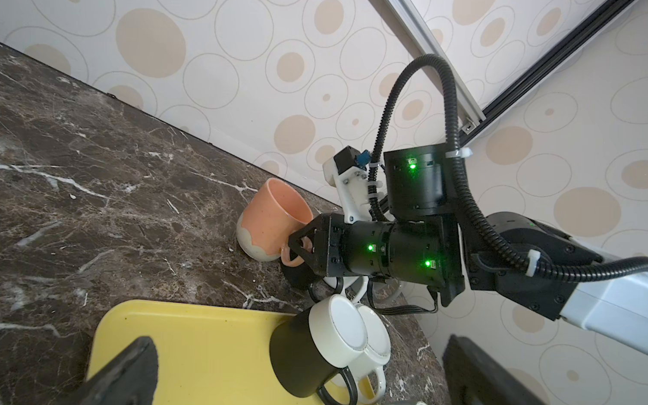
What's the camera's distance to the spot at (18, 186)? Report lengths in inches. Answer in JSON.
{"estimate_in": 10.7}
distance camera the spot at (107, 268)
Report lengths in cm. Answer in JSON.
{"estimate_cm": 29.0}
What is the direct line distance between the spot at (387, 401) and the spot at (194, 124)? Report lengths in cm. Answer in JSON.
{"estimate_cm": 59.4}
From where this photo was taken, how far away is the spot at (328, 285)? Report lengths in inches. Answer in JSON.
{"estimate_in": 22.5}
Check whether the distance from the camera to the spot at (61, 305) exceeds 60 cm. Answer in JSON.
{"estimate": false}
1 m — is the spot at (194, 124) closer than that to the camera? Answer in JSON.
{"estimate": true}
